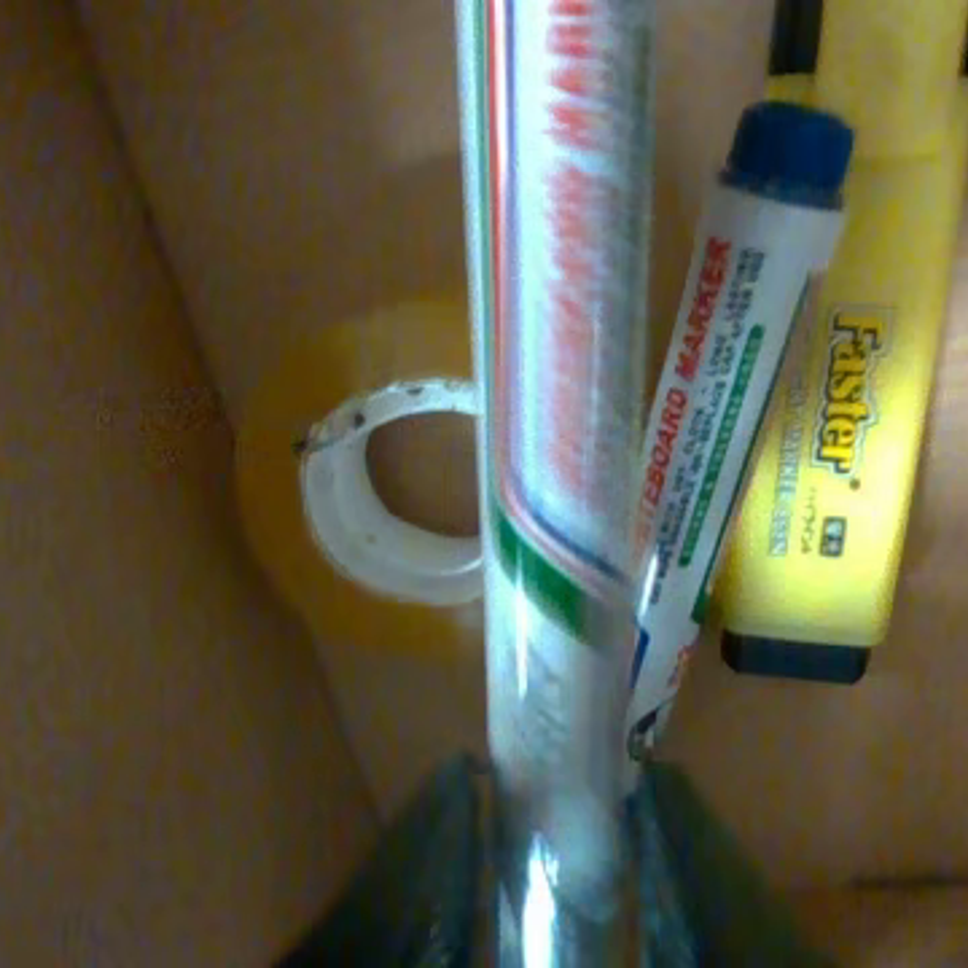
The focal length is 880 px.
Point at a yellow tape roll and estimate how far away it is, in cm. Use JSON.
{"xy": [375, 576], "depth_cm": 13.4}
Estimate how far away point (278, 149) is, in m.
0.13
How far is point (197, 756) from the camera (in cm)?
12.5
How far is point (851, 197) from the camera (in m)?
0.11
